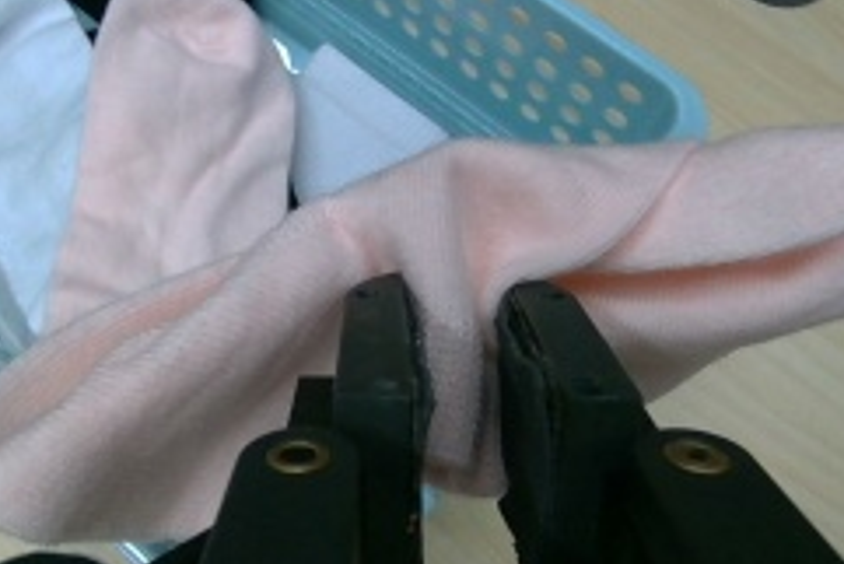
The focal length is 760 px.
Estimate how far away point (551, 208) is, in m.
0.110
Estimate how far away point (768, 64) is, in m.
0.325
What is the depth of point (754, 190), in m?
0.112
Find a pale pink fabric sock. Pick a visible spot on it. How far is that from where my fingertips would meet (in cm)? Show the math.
Where the fingertips would meet: at (447, 334), depth ≈ 11.2 cm
Pale pink fabric sock: at (190, 106), depth ≈ 28.2 cm
Ahead = object depth - fingertip depth = 28.2 - 11.2 = 17.0 cm
Right of the fingertips ≈ -8.2 cm
Down from the fingertips ≈ -7.4 cm
Distance = √(ahead² + right² + down²) = √(17.0² + (-8.2)² + (-7.4)²) = 20.3 cm
